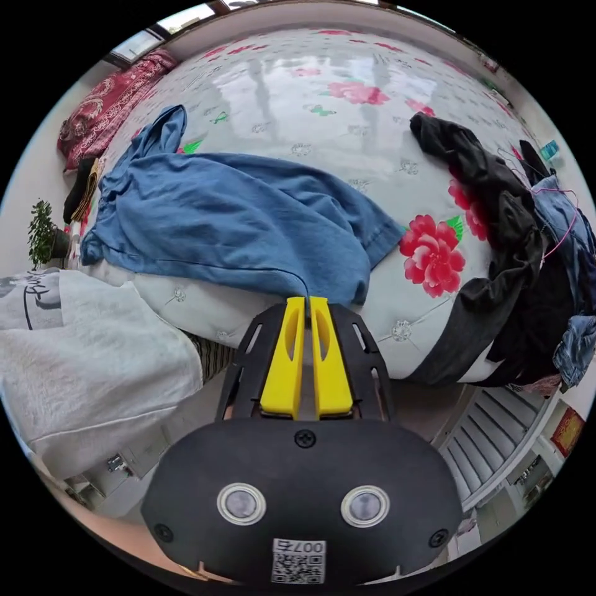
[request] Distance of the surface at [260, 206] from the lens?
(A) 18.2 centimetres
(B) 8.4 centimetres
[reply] (A)
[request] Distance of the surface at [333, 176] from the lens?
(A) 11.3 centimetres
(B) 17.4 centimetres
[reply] (B)
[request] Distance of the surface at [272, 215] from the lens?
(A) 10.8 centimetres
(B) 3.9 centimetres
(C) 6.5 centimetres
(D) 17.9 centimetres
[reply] (D)
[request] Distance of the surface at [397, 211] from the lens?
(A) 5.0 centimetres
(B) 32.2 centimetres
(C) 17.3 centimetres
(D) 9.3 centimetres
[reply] (C)
